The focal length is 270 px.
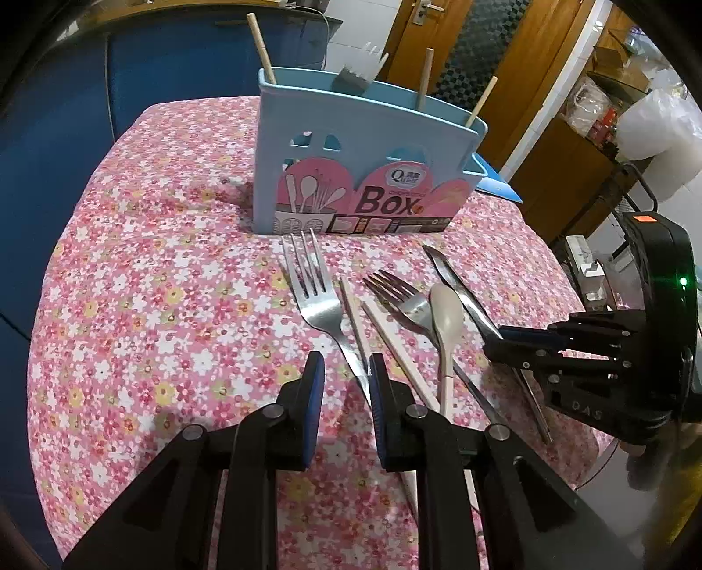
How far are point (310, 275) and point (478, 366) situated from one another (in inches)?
5.24

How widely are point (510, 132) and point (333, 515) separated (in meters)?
1.66

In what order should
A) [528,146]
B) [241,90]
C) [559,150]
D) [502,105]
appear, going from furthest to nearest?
[528,146] > [502,105] > [559,150] > [241,90]

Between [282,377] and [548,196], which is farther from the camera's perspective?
[548,196]

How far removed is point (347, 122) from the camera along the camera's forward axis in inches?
5.07

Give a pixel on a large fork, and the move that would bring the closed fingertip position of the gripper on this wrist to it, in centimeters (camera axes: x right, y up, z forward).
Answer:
(316,302), offset (-2.0, 2.9, 3.4)

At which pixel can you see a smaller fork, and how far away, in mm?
[399,293], 177 mm

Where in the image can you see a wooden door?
(474,39)

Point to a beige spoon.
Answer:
[445, 316]

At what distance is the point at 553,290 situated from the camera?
0.830 ft

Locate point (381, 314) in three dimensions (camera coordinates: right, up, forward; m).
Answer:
(0.020, -0.014, 0.169)

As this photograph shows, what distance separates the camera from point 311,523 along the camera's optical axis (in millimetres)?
95

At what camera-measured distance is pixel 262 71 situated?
119 mm

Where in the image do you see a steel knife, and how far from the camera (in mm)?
(461, 293), 202 mm

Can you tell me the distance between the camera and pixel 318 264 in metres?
0.18

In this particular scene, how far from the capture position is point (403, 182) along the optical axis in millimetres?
174

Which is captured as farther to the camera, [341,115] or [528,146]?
[528,146]

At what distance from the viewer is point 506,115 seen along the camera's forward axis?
3.364 ft

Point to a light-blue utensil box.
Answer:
[368, 153]

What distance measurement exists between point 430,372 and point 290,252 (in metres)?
0.12

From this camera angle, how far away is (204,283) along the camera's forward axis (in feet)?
0.50

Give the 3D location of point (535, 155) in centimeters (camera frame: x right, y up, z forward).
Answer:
(95.0, 70.0, 100.6)

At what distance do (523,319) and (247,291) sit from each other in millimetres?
230
